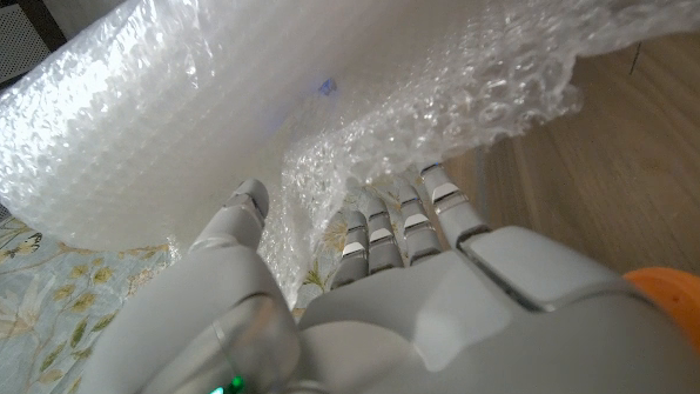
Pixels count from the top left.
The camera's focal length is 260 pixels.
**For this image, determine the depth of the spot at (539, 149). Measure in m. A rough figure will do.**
0.27 meters

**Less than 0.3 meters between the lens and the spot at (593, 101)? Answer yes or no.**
yes

